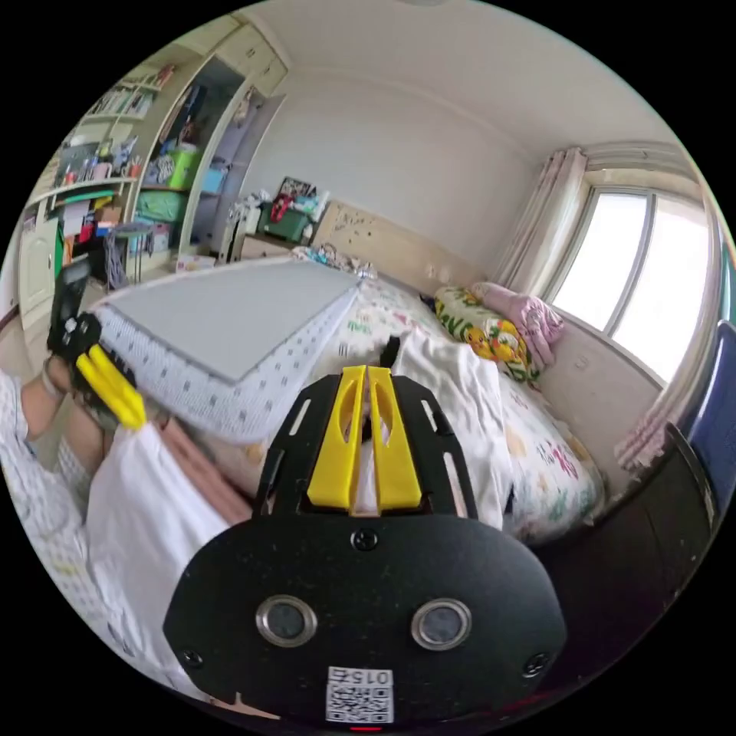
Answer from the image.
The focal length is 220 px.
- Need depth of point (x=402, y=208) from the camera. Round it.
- 233 cm
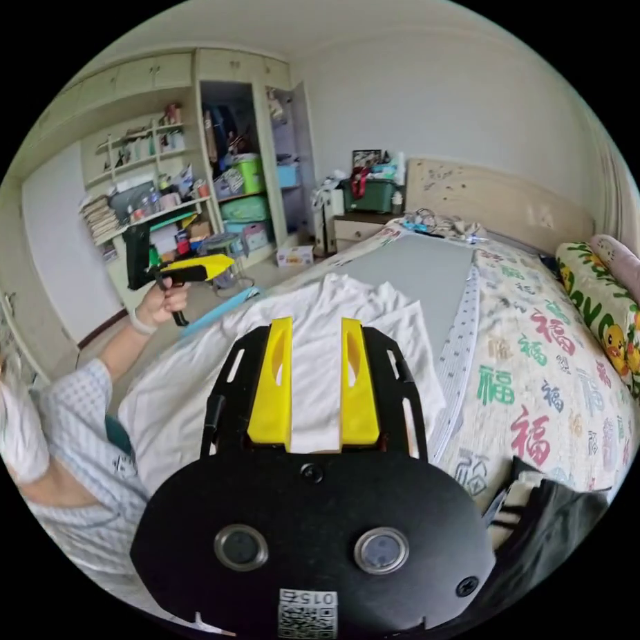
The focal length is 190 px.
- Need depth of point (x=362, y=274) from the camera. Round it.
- 83 cm
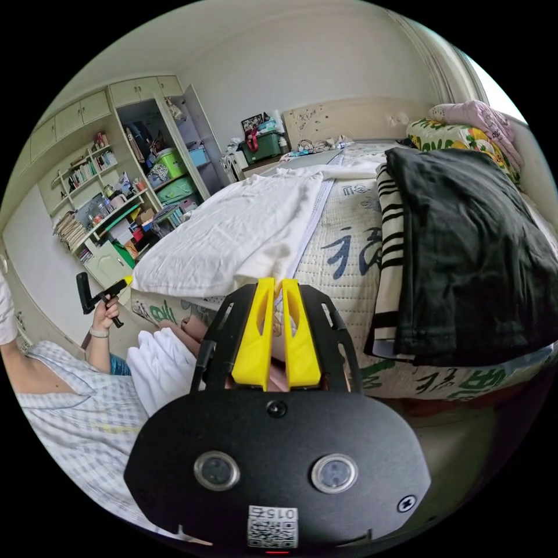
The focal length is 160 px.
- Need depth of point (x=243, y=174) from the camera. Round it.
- 224 cm
